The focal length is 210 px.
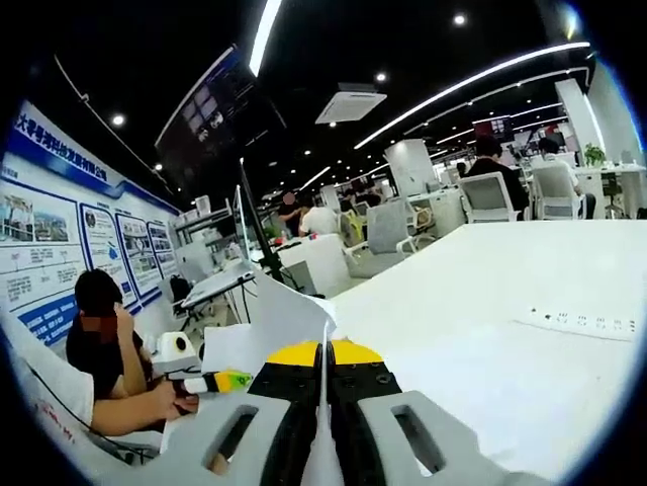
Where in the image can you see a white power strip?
(581, 322)

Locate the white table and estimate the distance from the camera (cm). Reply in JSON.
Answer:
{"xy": [485, 334], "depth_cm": 22.9}

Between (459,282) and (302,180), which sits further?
(302,180)

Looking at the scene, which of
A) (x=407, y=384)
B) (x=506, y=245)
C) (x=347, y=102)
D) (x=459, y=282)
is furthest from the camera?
(x=347, y=102)

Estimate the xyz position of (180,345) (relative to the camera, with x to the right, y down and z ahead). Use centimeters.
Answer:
(-21.7, 15.1, 24.3)

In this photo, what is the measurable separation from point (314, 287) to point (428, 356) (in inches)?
72.14

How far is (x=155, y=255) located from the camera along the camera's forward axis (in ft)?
8.650

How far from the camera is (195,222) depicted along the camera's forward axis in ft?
13.858

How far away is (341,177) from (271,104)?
4719 mm

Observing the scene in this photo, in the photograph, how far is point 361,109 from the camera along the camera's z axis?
2960 millimetres

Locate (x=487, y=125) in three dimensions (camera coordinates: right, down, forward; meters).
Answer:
(1.972, -1.456, 1.670)

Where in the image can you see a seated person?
[96, 334]

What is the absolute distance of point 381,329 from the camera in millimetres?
366

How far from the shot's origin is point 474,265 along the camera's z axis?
44.8 centimetres

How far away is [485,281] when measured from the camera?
358 millimetres

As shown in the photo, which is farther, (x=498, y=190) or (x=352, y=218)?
(x=352, y=218)

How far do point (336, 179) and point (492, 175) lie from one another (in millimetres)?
4178

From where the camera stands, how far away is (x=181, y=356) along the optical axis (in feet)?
0.758

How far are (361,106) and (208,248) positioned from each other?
13.670 ft

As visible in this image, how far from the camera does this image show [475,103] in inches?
133.31
